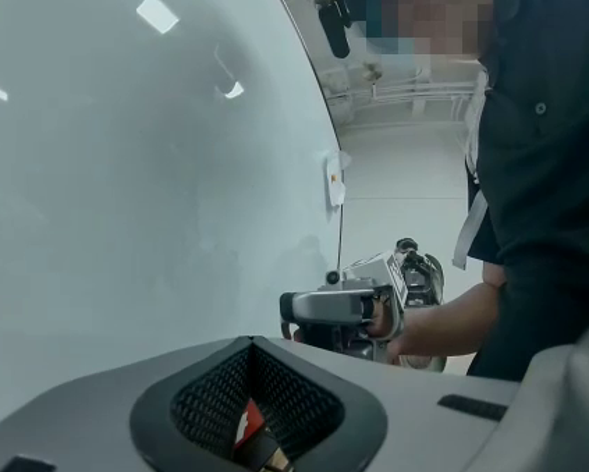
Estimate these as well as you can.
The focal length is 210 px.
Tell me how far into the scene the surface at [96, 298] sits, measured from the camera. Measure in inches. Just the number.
3.3
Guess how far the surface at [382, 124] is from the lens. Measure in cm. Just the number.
256.3
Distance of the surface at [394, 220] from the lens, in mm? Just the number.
2294
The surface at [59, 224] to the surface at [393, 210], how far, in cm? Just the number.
258.3
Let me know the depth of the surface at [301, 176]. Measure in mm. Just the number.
421
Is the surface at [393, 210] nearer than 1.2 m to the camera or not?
no
